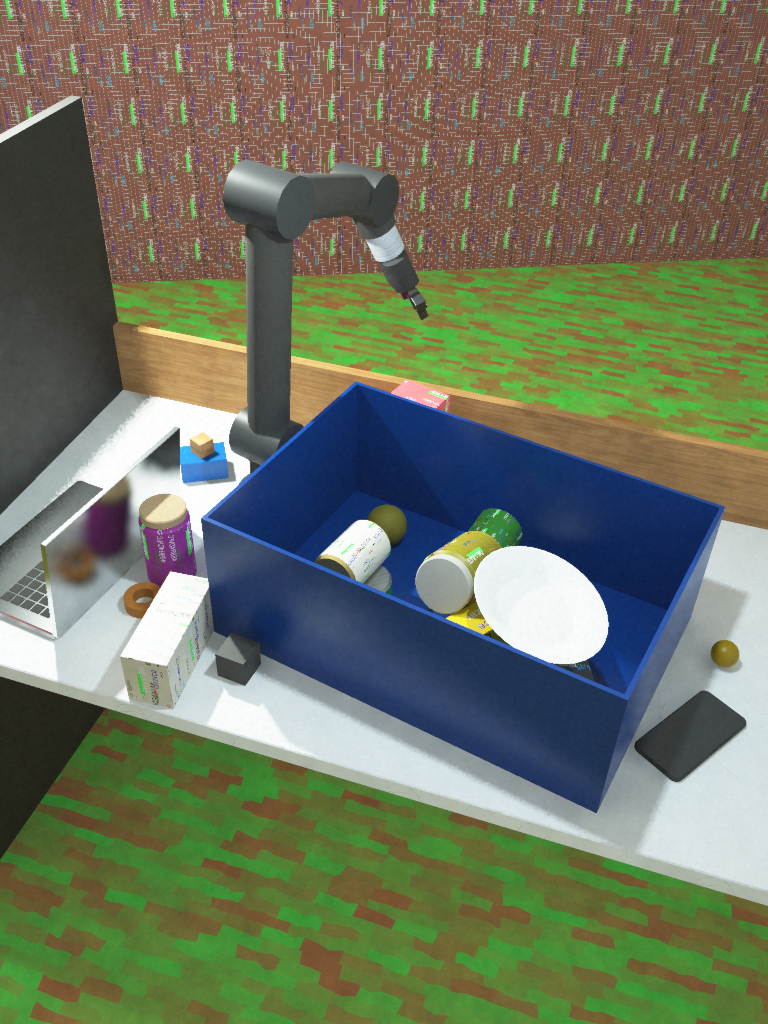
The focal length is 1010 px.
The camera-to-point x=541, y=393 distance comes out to 3.23 m.
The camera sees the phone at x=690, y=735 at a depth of 1.36 m.
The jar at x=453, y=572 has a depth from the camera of 1.32 m.
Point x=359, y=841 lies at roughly 1.98 m from the camera.
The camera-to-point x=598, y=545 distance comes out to 1.55 m.
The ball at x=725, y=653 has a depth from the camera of 1.44 m.
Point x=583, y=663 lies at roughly 1.37 m from the camera.
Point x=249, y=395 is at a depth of 1.57 m.
